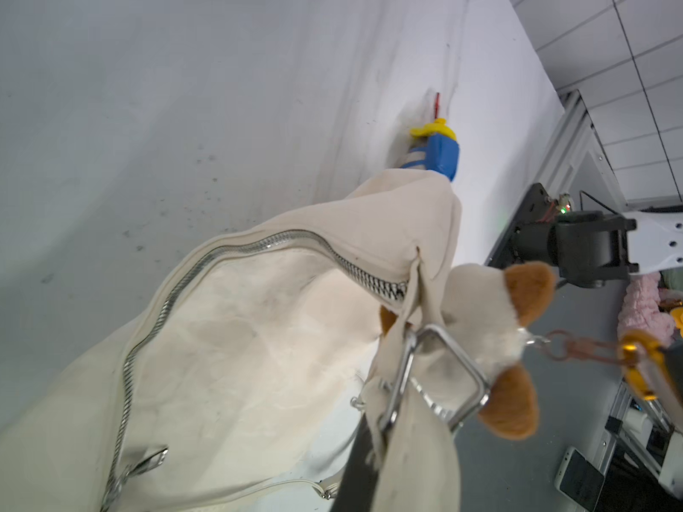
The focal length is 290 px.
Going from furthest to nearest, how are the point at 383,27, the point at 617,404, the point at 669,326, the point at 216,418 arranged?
the point at 617,404, the point at 669,326, the point at 383,27, the point at 216,418

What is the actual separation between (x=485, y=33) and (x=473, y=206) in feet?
0.750

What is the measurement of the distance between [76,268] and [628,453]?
0.994 metres

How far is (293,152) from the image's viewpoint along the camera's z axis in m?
0.303

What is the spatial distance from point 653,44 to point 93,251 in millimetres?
706

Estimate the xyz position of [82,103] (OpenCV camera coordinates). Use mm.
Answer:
(-194, -108, 245)

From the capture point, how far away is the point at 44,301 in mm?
244

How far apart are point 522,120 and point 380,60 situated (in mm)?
258

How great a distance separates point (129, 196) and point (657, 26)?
0.661 m

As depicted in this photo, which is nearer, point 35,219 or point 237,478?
point 35,219

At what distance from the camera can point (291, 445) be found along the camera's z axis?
0.312m

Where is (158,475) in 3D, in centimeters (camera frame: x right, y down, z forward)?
(-15.3, 17.4, 26.4)

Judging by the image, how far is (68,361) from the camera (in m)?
0.251

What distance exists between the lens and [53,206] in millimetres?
243

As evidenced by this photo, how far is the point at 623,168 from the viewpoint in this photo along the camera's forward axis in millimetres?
509

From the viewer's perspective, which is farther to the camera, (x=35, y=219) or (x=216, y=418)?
(x=216, y=418)

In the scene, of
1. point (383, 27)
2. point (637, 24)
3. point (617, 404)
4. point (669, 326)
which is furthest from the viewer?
point (617, 404)

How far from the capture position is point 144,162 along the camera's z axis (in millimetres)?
261

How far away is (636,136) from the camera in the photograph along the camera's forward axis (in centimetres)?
45.4

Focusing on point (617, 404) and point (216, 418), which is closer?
point (216, 418)

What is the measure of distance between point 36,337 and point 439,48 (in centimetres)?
48.3

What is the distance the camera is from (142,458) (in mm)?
259

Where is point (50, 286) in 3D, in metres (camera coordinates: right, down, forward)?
(-0.216, 0.022, 0.245)
